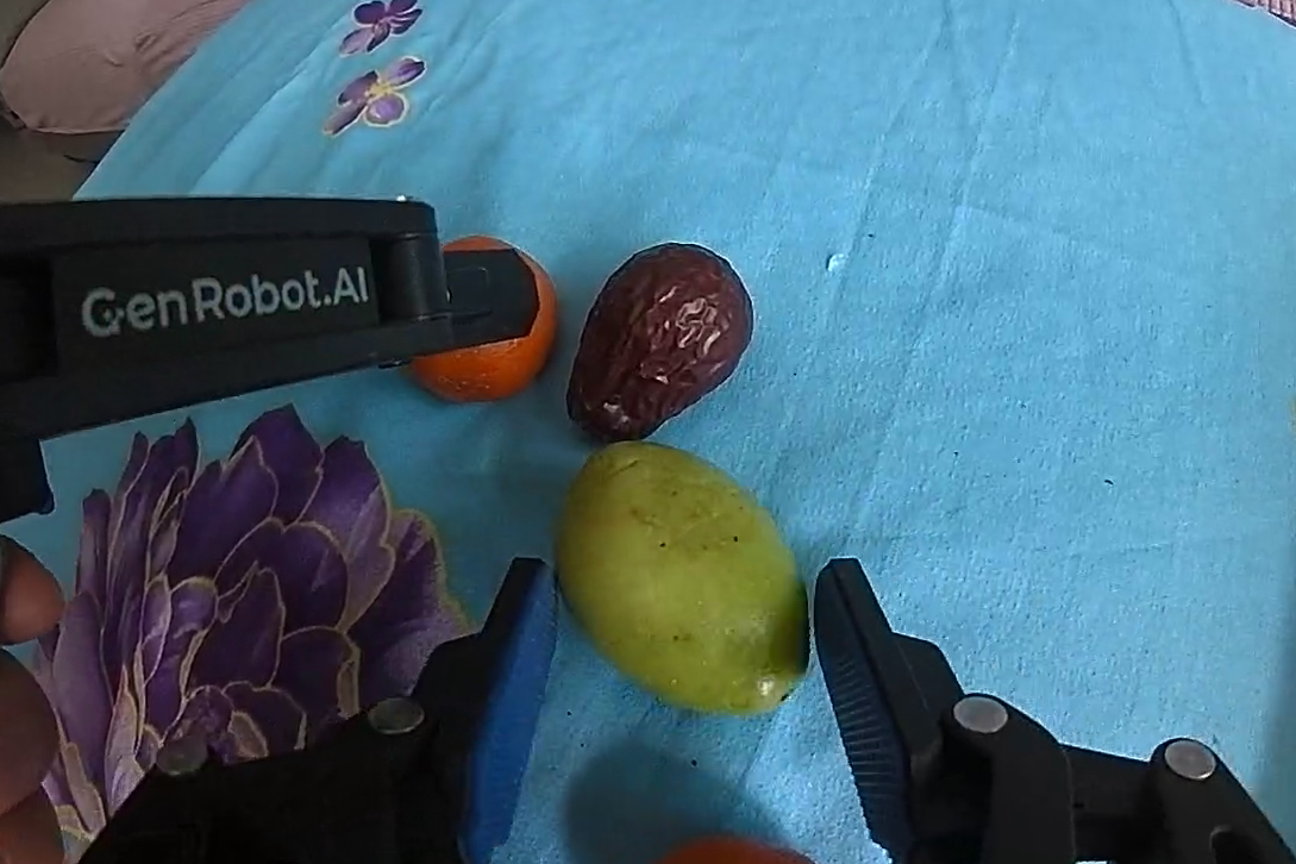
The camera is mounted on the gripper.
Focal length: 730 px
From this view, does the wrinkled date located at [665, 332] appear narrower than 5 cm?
Yes.
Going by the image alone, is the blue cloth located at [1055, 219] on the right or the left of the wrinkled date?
right
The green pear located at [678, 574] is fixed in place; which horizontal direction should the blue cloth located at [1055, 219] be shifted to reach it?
left
